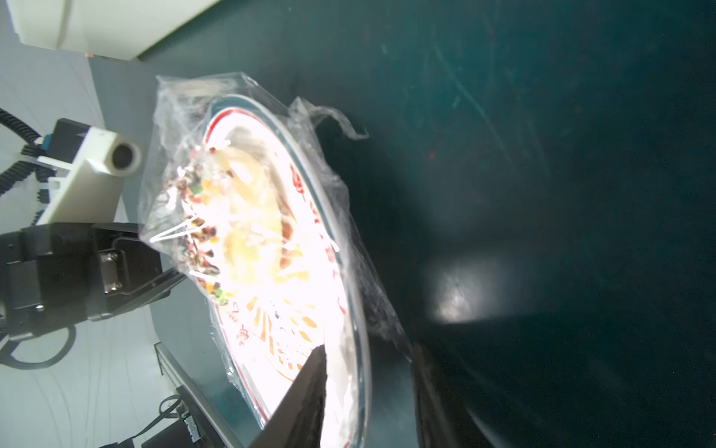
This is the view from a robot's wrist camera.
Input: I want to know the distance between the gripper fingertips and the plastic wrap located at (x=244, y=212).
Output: 3.1 inches away.
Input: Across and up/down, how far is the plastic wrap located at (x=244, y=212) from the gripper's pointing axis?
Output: Go 2.1 inches to the left and 1.7 inches up.
